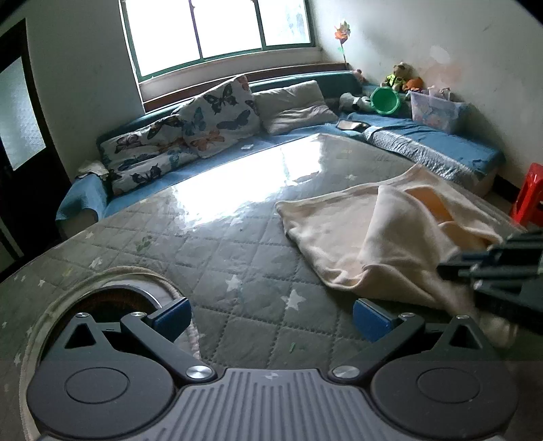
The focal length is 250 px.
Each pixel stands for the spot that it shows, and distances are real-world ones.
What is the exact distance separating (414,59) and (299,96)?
108.0cm

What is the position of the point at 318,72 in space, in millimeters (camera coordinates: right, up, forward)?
(448, 1683, 2108)

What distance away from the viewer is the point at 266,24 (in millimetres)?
2038

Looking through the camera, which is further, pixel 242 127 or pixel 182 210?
pixel 242 127

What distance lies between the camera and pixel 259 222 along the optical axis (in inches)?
13.99

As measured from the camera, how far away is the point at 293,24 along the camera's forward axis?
213.2 cm

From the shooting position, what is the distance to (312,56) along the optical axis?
7.678 feet

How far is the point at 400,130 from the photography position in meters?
1.42

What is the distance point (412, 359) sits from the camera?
62 millimetres

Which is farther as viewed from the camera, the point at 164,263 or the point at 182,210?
the point at 182,210

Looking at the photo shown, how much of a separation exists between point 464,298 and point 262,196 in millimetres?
327

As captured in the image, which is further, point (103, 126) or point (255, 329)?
point (103, 126)

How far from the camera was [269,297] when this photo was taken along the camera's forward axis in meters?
0.26

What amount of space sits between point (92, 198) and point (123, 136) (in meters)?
0.60

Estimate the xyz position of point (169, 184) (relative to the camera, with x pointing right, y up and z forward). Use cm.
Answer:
(-56.9, 30.5, 128.8)

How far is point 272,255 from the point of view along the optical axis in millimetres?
302

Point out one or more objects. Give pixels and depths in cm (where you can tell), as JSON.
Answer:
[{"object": "big window", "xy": [217, 31]}, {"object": "table", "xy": [211, 244], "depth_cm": 33.5}, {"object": "blue couch", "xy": [424, 142], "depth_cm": 125.3}]

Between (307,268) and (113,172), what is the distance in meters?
1.57
